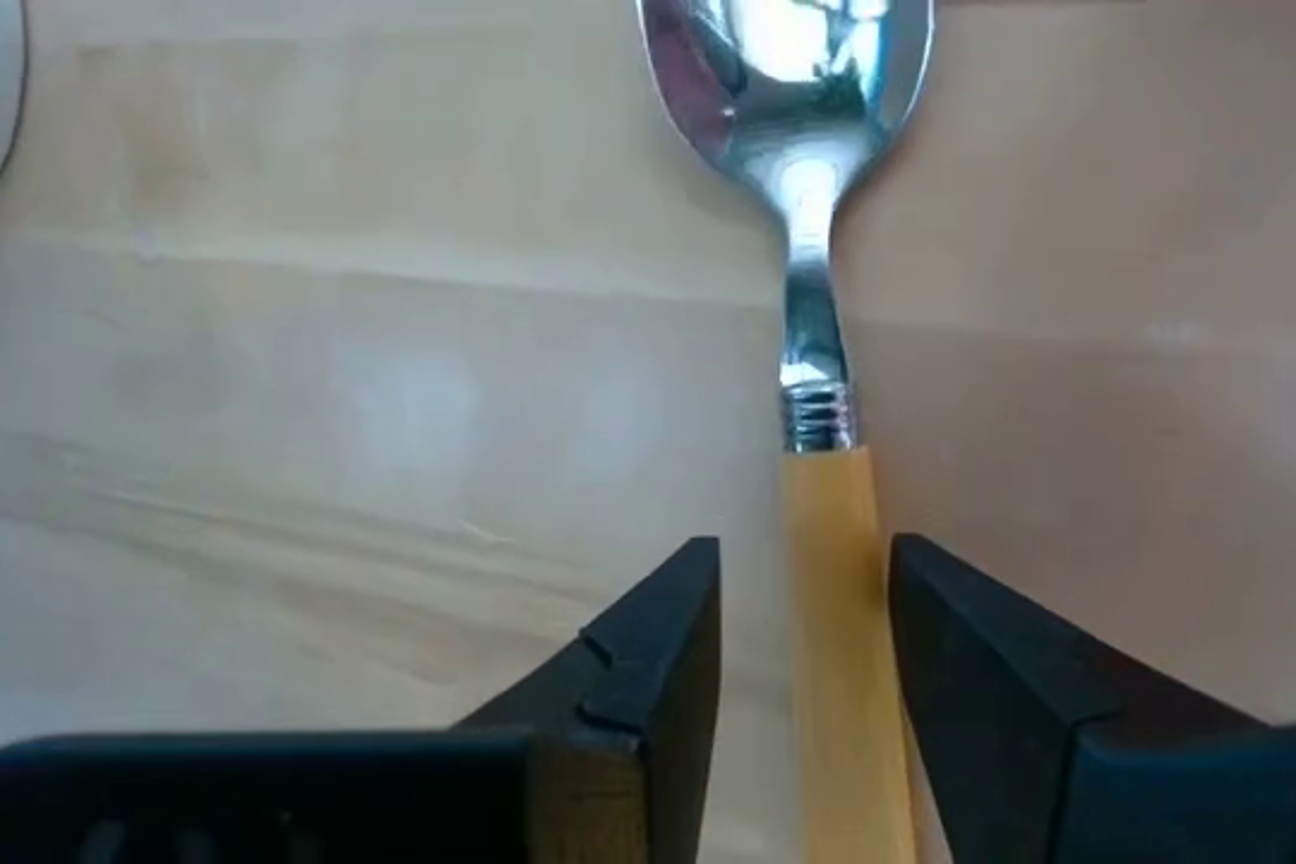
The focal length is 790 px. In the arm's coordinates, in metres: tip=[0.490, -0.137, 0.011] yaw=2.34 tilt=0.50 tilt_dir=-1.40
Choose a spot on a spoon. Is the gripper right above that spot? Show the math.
Spoon: at (786, 73)
Where the gripper would land: (832, 553)
Error right in the image ≈ -0.008 m
Error up in the image ≈ 0.071 m
Image right, in the arm's axes = (cos(yaw), sin(yaw)) = (cos(2.34), sin(2.34)) = (-0.696, 0.718)
Image up, in the arm's axes = (-sin(yaw), cos(yaw)) = (-0.718, -0.696)
Move = error right × image right + error up × image up = -0.008 × (-0.696, 0.718) + 0.071 × (-0.718, -0.696) = (-0.045, -0.055) m
Target = tip + move = (0.490, -0.137) + (-0.045, -0.055) = (0.445, -0.192) m
Distance to move = √((-0.045)² + (-0.055)²) = 0.071 m
Lined up (within 0.02 m)? 0.071 ≥ 0.02, so no
